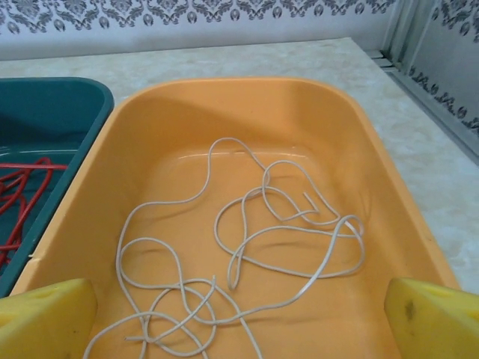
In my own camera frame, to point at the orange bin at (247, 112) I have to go up.
